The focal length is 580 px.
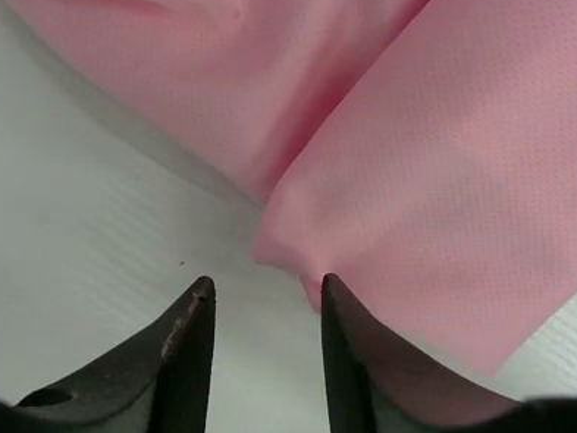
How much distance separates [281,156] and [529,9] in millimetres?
65

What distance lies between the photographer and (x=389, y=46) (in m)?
0.138

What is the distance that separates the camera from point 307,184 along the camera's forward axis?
0.139 m

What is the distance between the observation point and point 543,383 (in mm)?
199

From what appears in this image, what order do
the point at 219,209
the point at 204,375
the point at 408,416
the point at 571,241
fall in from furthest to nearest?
1. the point at 219,209
2. the point at 571,241
3. the point at 204,375
4. the point at 408,416

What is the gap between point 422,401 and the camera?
71 millimetres

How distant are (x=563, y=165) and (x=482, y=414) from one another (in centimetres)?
8.9

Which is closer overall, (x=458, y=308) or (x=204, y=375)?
(x=204, y=375)

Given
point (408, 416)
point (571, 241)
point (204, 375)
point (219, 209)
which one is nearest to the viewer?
point (408, 416)

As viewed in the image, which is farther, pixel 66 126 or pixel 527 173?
pixel 66 126

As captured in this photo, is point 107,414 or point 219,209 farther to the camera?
point 219,209

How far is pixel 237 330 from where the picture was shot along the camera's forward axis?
18.6 cm

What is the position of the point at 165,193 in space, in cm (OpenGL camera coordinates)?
(-3.6, 0.7, -16.7)

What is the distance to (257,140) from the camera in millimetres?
143

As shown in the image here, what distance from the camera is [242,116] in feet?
0.461

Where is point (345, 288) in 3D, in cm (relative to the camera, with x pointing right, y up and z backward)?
(1.3, -1.6, -13.1)

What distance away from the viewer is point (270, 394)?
0.197 m

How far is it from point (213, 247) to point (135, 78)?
57 mm

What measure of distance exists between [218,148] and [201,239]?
0.037 meters

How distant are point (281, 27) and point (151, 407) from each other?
96 millimetres

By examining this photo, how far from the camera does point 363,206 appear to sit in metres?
0.138

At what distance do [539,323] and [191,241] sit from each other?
3.99 inches

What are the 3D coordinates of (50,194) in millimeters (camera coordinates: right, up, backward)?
(-70, 7, -166)
